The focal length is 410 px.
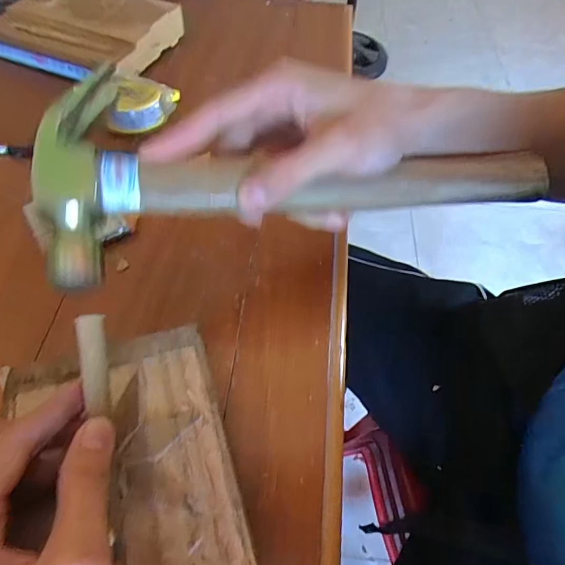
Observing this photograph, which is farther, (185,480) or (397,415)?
(397,415)

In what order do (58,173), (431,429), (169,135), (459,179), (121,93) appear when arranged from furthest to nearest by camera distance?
(431,429)
(121,93)
(459,179)
(169,135)
(58,173)

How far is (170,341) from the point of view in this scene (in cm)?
24.2

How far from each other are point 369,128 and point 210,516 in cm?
21.3

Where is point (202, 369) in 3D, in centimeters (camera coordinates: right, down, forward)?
(-4.7, 5.0, 23.5)

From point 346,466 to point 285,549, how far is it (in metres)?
0.699

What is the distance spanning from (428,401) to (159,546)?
35.8 cm

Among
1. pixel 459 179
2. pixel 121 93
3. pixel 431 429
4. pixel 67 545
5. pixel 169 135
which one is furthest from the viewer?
pixel 431 429

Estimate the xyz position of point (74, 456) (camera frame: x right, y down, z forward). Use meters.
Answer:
(-0.088, 0.074, 0.172)

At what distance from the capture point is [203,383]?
0.231 meters

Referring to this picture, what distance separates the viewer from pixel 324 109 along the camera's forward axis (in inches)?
8.51

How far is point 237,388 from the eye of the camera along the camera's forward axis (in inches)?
10.61

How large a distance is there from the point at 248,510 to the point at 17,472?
127 mm

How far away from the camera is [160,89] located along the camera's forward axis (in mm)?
385

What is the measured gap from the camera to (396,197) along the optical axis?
251 millimetres

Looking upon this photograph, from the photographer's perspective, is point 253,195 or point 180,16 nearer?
point 253,195

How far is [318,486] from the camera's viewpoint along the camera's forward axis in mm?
247

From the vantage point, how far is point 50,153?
195 millimetres

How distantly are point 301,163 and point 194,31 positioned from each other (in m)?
0.444

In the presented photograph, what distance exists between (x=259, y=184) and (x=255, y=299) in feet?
0.368

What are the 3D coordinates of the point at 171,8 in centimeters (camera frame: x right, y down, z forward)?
(-12.3, -30.4, 44.5)

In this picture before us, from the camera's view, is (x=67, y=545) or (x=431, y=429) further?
(x=431, y=429)

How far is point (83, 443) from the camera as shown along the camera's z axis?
17.8cm
